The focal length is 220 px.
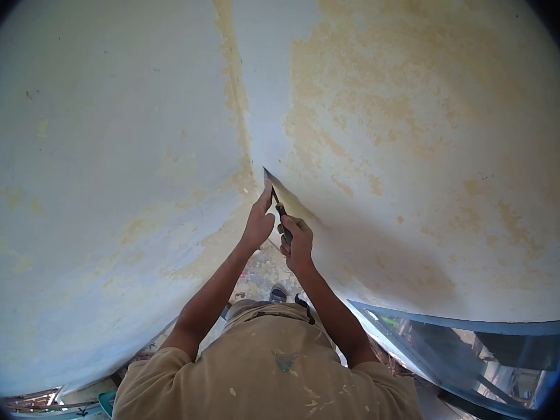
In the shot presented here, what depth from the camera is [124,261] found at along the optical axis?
1.181 ft

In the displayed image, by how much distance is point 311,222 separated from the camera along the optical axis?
1.730ft

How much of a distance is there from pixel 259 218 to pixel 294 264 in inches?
4.70

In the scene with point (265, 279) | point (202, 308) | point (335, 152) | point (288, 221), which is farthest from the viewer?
point (265, 279)

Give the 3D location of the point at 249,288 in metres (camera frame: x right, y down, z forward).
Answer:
(-0.202, 0.524, 1.354)

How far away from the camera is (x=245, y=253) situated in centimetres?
40.2

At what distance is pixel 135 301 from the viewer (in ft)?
1.747

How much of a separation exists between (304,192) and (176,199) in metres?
0.257

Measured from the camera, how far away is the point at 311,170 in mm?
337

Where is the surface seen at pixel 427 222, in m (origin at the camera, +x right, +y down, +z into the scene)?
(0.171, 0.014, 0.205)

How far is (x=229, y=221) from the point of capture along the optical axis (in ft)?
2.287

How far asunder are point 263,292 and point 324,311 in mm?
1025

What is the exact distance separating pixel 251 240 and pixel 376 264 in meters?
0.256

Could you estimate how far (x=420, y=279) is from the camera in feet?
0.957

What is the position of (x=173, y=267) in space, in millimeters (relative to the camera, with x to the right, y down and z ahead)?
(-339, 183, 607)

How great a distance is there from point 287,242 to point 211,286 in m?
0.183

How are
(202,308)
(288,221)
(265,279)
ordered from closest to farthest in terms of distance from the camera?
1. (202,308)
2. (288,221)
3. (265,279)

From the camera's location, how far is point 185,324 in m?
0.338

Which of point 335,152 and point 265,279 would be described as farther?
point 265,279

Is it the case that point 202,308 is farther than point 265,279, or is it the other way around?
point 265,279

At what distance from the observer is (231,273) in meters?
0.390

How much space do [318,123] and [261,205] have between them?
9.03 inches

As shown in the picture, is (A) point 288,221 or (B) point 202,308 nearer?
(B) point 202,308
